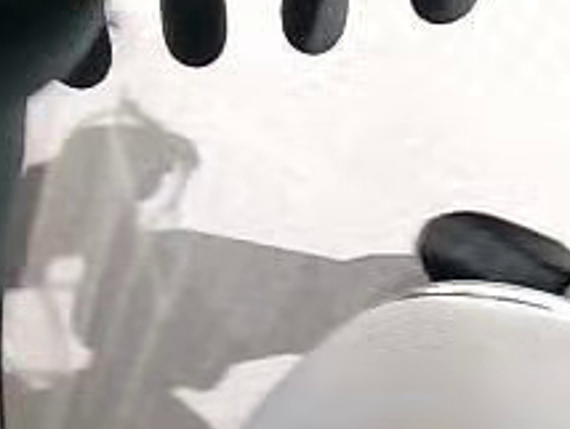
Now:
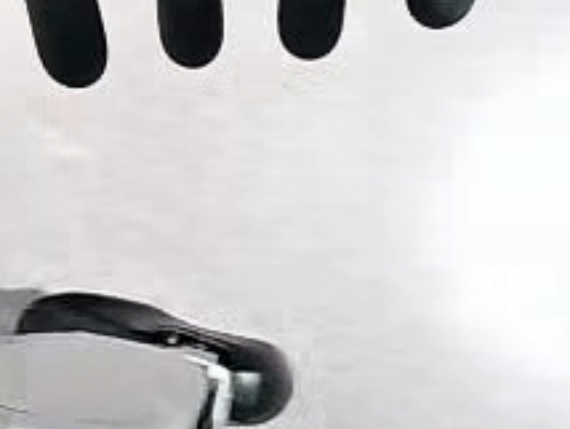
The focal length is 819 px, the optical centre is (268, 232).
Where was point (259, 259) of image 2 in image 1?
out of view
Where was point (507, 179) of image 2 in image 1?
out of view
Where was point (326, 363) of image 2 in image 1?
out of view
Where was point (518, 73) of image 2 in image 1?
out of view
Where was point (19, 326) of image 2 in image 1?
[424, 231]
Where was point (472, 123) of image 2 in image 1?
out of view
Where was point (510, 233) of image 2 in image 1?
out of view
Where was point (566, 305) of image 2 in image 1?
out of view
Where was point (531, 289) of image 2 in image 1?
out of view
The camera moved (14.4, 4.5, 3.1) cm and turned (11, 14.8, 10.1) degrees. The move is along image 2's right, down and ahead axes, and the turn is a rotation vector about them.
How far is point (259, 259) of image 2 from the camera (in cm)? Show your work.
Same point in image 1: out of view, so can't triangulate
Depth ≈ 60.6 cm
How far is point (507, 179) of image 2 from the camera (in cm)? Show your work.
Same point in image 1: out of view, so can't triangulate
Depth ≈ 60.6 cm
